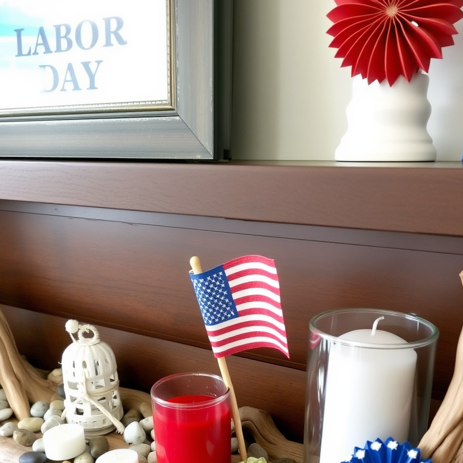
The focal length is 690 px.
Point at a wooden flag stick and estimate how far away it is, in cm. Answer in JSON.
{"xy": [226, 381], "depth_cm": 59.8}
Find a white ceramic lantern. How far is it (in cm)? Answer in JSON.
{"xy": [90, 382], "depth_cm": 68.5}
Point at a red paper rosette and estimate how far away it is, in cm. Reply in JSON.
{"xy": [395, 14], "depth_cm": 51.5}
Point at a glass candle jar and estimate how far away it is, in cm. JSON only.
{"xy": [364, 388], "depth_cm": 52.7}
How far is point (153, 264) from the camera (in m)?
0.74
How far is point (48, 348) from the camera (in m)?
0.86
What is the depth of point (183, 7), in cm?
56.5
